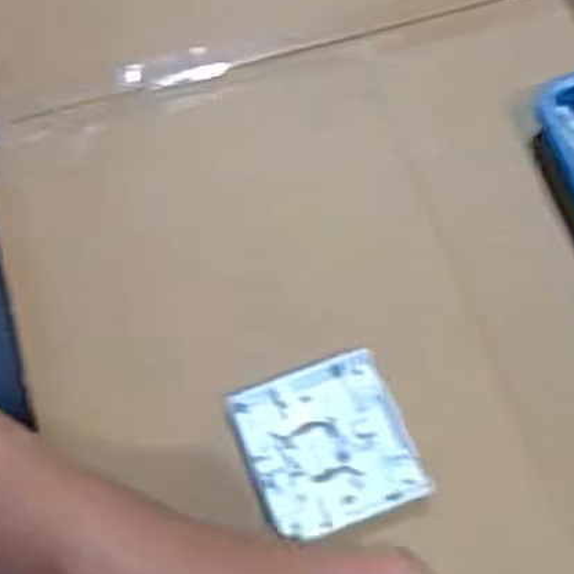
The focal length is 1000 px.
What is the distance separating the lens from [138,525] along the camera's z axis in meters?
0.344

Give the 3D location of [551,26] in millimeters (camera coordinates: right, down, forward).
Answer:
(183, -182, 700)

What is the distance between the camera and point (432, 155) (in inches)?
25.72

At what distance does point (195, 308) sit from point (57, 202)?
4.36 inches

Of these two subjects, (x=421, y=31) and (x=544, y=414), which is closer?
(x=544, y=414)

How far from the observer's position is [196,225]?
623mm

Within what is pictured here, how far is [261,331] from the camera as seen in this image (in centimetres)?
61.1

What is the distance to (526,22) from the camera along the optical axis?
70.0cm

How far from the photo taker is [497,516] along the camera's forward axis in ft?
1.966

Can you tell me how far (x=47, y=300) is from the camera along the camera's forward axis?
59.9 centimetres

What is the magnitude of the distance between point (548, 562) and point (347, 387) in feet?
0.473

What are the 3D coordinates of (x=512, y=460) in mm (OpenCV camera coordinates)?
(128, 97, 602)

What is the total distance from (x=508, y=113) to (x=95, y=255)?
289 millimetres

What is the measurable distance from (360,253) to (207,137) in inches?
4.91

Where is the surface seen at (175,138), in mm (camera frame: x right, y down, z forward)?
(-73, -97, 644)

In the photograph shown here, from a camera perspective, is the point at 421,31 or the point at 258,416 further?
the point at 421,31

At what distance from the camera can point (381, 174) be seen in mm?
642

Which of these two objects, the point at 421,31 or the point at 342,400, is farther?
the point at 421,31

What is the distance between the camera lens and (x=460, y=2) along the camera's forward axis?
2.297 feet

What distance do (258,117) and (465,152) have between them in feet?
0.446
